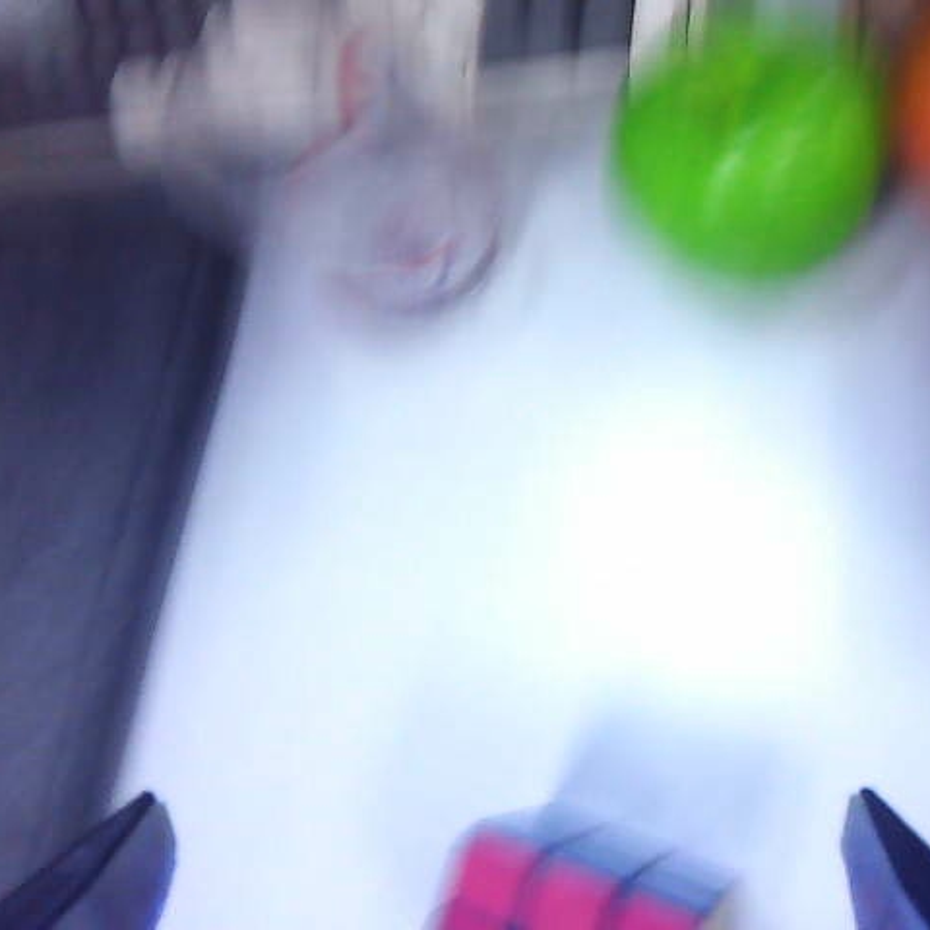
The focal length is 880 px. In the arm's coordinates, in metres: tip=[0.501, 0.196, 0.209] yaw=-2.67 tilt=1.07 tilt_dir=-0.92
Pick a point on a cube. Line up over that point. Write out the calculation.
Cube: pixel (591, 882)
Spot straight below the gripper: (754, 889)
Error right in the picture ≈ -0.027 m
Error up in the picture ≈ -0.001 m
Picture right, in the arm's axes = (cos(yaw), sin(yaw)) = (cos(-2.67), sin(-2.67)) = (-0.891, -0.454)
Picture up, in the arm's axes = (-sin(yaw), cos(yaw)) = (0.454, -0.891)
Move = error right · picture right + error up · picture up = -0.027 · (-0.891, -0.454) + (-0.001) · (0.454, -0.891) = (0.024, 0.013) m
New position = tip + move = (0.501, 0.196) + (0.024, 0.013) = (0.525, 0.209) m
Distance to move = √(0.024² + 0.013²) = 0.027 m
Lined up to begin with (within 0.02 m)? 0.027 ≥ 0.02, so no
